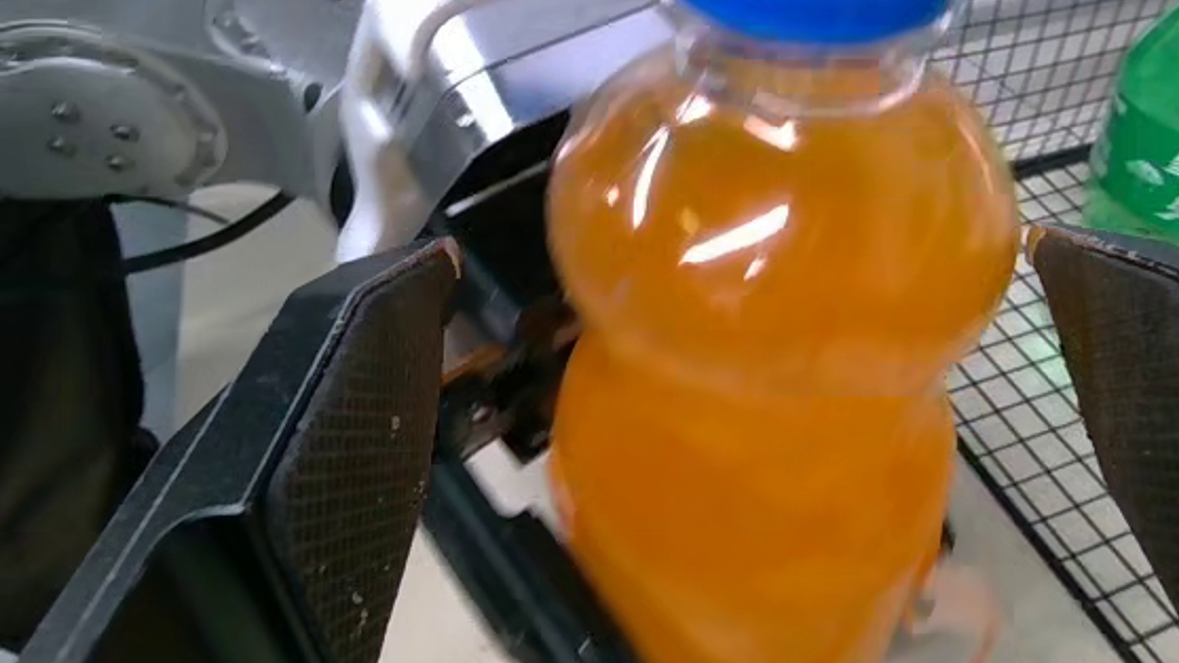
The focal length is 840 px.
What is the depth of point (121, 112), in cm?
19.1
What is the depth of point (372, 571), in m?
0.073
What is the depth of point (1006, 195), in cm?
9.4
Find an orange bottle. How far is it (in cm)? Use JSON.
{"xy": [787, 222], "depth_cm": 8.4}
